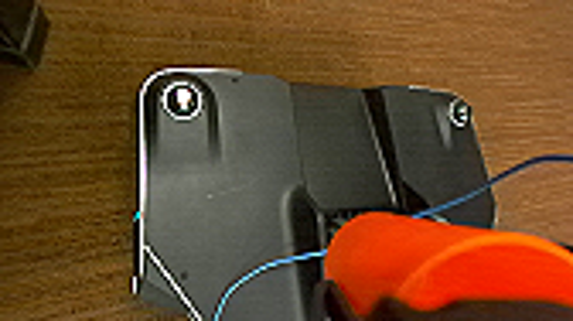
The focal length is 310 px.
> When you look at this photo, can you tell me which of the two, the spot at pixel [230, 128] or the spot at pixel [397, 196], is positioned farther away from the camera that took it?
1) the spot at pixel [230, 128]
2) the spot at pixel [397, 196]
2) the spot at pixel [397, 196]
> When you look at this photo, can you tell me which of the two, the spot at pixel [240, 271] or the spot at pixel [424, 131], is positioned farther away from the camera that took it?
1) the spot at pixel [240, 271]
2) the spot at pixel [424, 131]
2) the spot at pixel [424, 131]
> Give me the depth of the spot at pixel [233, 128].
1) 32.0 centimetres
2) 22.4 centimetres
3) 45.7 centimetres
4) 15.6 centimetres
3) 45.7 centimetres
> How far does the spot at pixel [216, 199] lie from the point of view of this shot?
1) 27.6 centimetres
2) 18.2 centimetres
3) 42.0 centimetres
4) 63.8 centimetres
3) 42.0 centimetres
